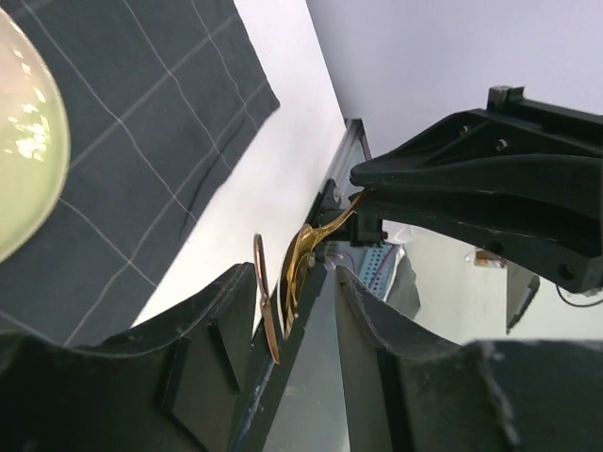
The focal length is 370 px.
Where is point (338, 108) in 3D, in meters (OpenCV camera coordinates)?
(0.071, -0.257, 0.784)

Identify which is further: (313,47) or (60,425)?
(313,47)

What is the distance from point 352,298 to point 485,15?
680 millimetres

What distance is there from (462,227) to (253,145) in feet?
1.259

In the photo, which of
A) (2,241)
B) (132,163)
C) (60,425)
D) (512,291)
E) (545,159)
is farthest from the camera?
(512,291)

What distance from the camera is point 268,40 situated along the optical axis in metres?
0.543

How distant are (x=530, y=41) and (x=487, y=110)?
21.12 inches

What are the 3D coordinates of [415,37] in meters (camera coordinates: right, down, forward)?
(0.201, -0.350, 0.665)

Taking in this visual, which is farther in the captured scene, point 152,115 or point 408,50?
point 408,50

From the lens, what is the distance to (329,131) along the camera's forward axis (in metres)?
0.744

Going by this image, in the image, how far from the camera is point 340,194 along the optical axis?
0.784 m

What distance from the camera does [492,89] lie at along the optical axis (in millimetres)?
204

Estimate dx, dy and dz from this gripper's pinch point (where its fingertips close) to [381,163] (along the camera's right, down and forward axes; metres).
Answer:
(0.047, -0.053, 0.056)

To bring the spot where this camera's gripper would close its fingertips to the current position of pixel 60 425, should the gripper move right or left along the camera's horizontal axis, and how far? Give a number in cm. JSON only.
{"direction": "left", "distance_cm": 2.2}

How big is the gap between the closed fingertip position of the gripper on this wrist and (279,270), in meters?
0.447

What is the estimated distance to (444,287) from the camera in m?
2.736

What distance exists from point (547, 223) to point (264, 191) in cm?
41.8

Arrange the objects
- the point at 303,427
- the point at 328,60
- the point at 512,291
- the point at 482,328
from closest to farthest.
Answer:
the point at 303,427
the point at 328,60
the point at 512,291
the point at 482,328

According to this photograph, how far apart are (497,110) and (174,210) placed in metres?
0.318

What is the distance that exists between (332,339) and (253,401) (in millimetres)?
285

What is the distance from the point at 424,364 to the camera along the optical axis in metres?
0.041

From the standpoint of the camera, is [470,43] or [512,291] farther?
[512,291]

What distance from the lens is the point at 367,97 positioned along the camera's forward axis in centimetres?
79.6

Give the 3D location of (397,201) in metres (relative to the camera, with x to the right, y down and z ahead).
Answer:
(0.050, -0.015, 0.203)

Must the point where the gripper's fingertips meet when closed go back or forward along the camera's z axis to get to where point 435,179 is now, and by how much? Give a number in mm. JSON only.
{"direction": "forward", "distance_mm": 34}

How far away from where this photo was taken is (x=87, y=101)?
0.307 m

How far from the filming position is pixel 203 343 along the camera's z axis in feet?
0.251
